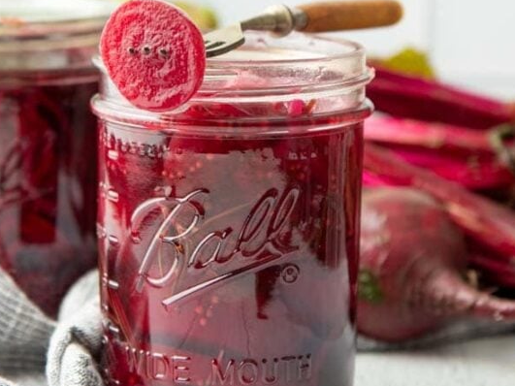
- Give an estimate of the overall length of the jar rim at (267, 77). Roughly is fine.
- about 88 mm
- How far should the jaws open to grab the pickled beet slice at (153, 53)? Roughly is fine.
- about 36 mm
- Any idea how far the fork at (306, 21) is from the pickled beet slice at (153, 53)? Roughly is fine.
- about 79 mm
